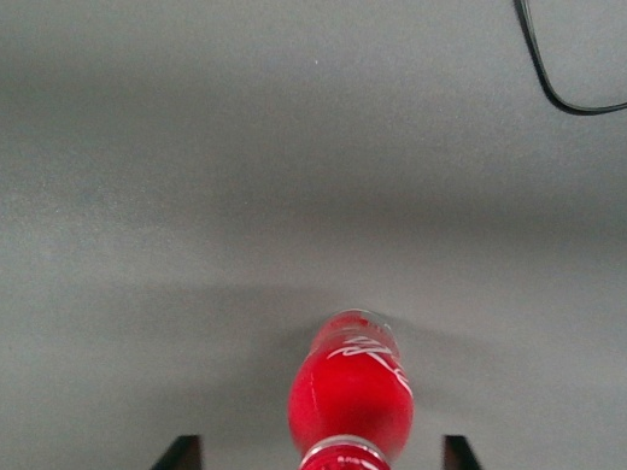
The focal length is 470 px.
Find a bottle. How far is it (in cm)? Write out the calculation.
Location: (352, 394)
Edge pixels: (293, 438), (406, 438)
Size in the image = 406 − 293 = 113 px
Real size ≈ 4.1 cm
Distance from the camera = focal length × real size / size in the image = 470 × 4.1 / 113 = 17.1 cm
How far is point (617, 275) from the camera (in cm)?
27.8
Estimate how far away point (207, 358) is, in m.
0.29
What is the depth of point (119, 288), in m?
0.29
